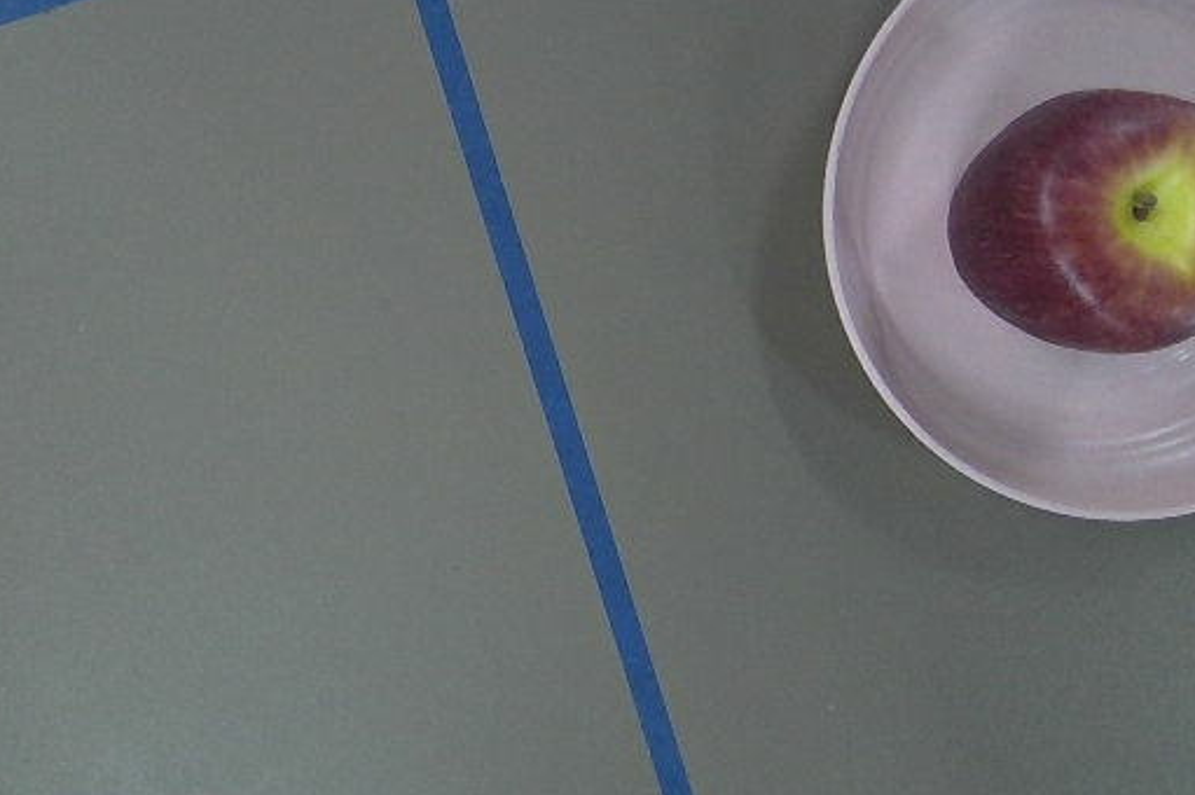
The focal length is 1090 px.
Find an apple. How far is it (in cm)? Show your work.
Position in the image: (1081, 213)
Endpoints: (1080, 92), (1080, 347)
Size in the image = 347 - 92 = 255 px
Actual size: about 7.3 cm
Distance = focal length * actual size / size in the image = 1090 * 7.3 / 255 = 31.2 cm
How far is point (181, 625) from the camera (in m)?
0.376
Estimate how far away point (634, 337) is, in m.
0.370
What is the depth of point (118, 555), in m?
0.375
